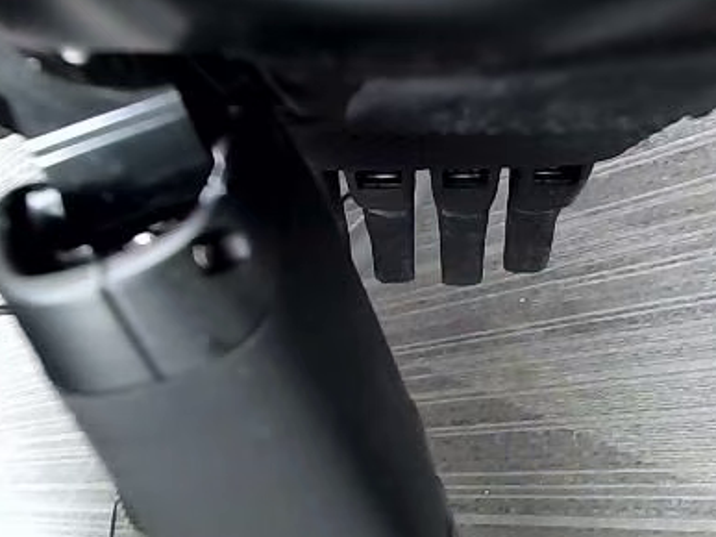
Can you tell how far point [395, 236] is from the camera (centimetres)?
approximately 15.1 cm
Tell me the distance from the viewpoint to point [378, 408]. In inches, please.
approximately 2.3 in
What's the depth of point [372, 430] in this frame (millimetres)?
approximately 59 mm
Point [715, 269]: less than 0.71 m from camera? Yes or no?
yes
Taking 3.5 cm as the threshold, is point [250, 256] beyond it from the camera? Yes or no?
yes
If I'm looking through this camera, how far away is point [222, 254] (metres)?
approximately 0.047 m
